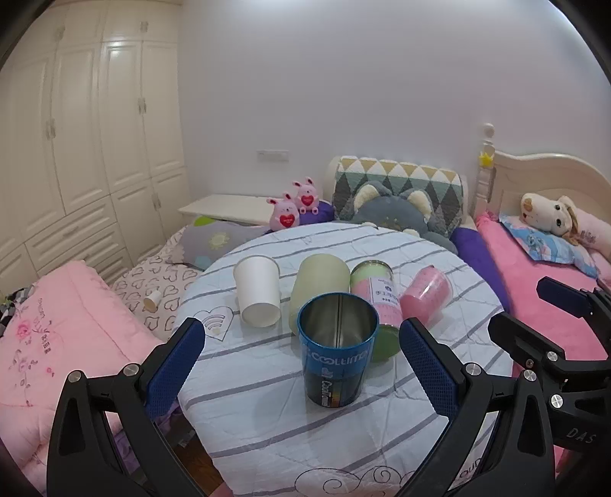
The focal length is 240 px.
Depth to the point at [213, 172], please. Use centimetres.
179.5cm.
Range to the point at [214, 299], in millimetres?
358mm.
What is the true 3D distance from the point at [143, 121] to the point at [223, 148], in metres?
0.763m.
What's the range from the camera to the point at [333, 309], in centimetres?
21.4cm.
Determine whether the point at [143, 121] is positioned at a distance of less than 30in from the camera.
Nope.
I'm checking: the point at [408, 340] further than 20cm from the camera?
Nope.
